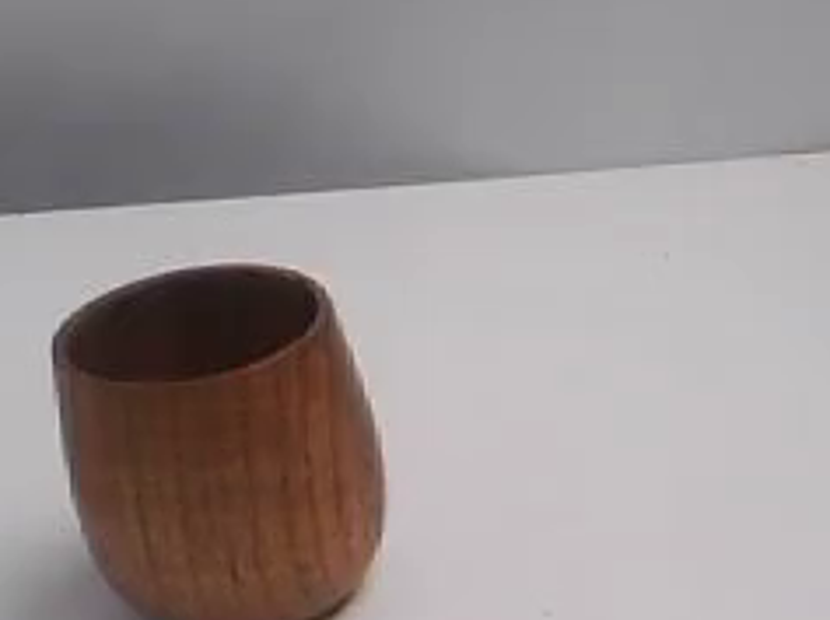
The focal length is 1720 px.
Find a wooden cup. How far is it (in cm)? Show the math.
Location: (222, 450)
Edge pixels: (71, 483), (373, 423)
Size in pixels = √((373 - 71)² + (483 - 423)²) = 308 px
Actual size ≈ 7.3 cm
Depth = focal length × actual size / size in pixels = 1720 × 7.3 / 308 = 40.8 cm
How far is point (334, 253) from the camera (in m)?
0.635
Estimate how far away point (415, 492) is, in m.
0.497
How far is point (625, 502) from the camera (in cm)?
48.8
